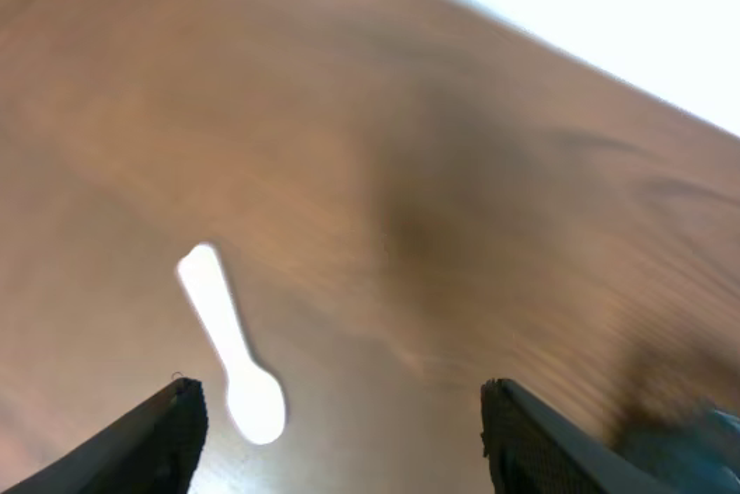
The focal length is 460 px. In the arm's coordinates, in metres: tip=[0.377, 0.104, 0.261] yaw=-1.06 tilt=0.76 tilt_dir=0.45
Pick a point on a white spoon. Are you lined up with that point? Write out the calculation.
White spoon: pixel (257, 409)
Spot straight below the gripper: (314, 390)
Offset right in the picture ~ -0.042 m
Offset up in the picture ~ -0.013 m
Picture right, in the arm's axes = (cos(yaw), sin(yaw)) = (cos(-1.06), sin(-1.06)) = (0.489, -0.872)
Picture up, in the arm's axes = (-sin(yaw), cos(yaw)) = (0.872, 0.489)
Move = offset right * picture right + offset up * picture up = -0.042 * (0.489, -0.872) + (-0.013) * (0.872, 0.489) = (-0.032, 0.030) m
Target = tip + move = (0.377, 0.104) + (-0.032, 0.030) = (0.345, 0.134) m
Distance to move = sqrt((-0.032)**2 + 0.030**2) = 0.044 m
Lined up (within 0.02 m)? 0.044 >= 0.02, so no
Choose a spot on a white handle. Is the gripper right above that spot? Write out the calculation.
White handle: pixel (201, 274)
Spot straight below the gripper: (314, 390)
Offset right in the picture ~ -0.093 m
Offset up in the picture ~ 0.089 m
Picture right, in the arm's axes = (cos(yaw), sin(yaw)) = (cos(-1.06), sin(-1.06)) = (0.489, -0.872)
Picture up, in the arm's axes = (-sin(yaw), cos(yaw)) = (0.872, 0.489)
Move = offset right * picture right + offset up * picture up = -0.093 * (0.489, -0.872) + 0.089 * (0.872, 0.489) = (0.032, 0.125) m
Target = tip + move = (0.377, 0.104) + (0.032, 0.125) = (0.409, 0.229) m
Distance to move = sqrt(0.032**2 + 0.125**2) = 0.129 m
Lined up (within 0.02 m)? 0.129 >= 0.02, so no
